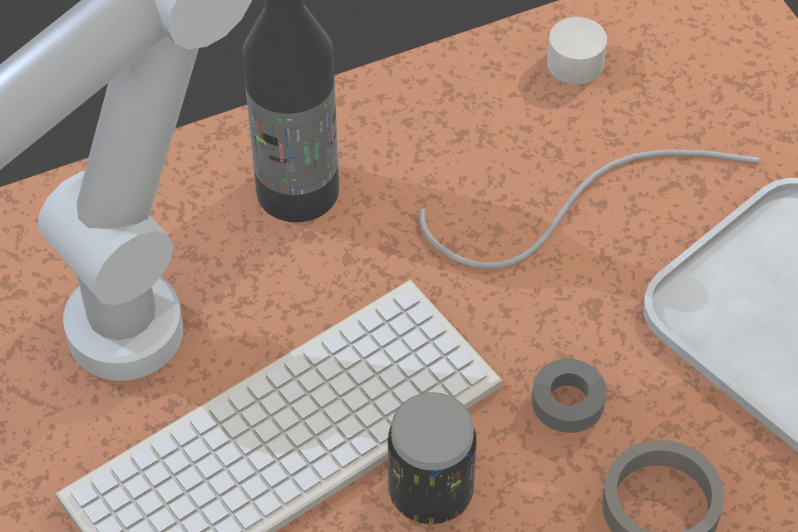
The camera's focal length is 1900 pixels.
The jar at [431, 458] has a depth from the camera of 1.46 meters.
In camera coordinates, the spot at pixel [405, 367] has a depth of 1.61 meters.
Straight-line distance, the spot at pixel [63, 361] to the jar at [431, 458]: 0.36 meters.
In this image, the depth of the spot at pixel [234, 102] is roughly 2.77 meters.
The distance between the lens and the spot at pixel [317, 115] is 1.61 meters.
Measured from the camera, the spot at pixel [699, 476] is 1.55 meters away.
The distance between the camera and the spot at pixel [86, 263] comes out to 1.49 meters.
In camera coordinates, the spot at pixel [63, 361] has a depth of 1.63 meters.
